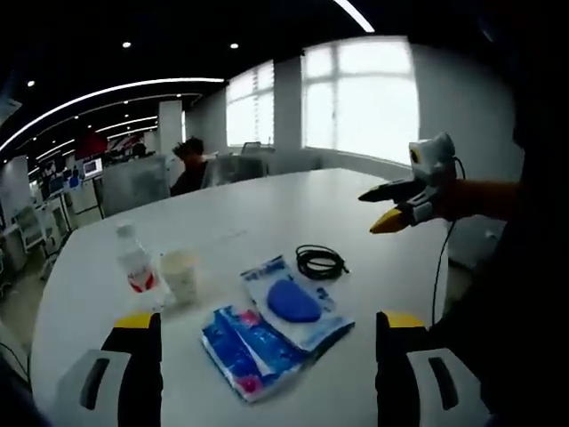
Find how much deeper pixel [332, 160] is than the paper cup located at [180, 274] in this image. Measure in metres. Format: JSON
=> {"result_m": 2.33}
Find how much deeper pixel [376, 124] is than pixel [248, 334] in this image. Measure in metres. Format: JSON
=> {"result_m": 1.70}
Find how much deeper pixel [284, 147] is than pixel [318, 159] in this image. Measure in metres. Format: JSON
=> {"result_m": 0.48}
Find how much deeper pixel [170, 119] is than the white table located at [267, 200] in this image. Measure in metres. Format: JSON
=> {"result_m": 3.47}
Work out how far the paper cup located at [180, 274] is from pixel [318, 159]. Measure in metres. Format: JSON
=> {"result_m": 2.86}
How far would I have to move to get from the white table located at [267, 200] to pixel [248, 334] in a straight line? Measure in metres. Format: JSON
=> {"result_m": 0.67}
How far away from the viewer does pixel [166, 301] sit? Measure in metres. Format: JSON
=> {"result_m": 0.32}
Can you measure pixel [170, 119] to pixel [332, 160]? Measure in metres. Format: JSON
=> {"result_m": 4.85}
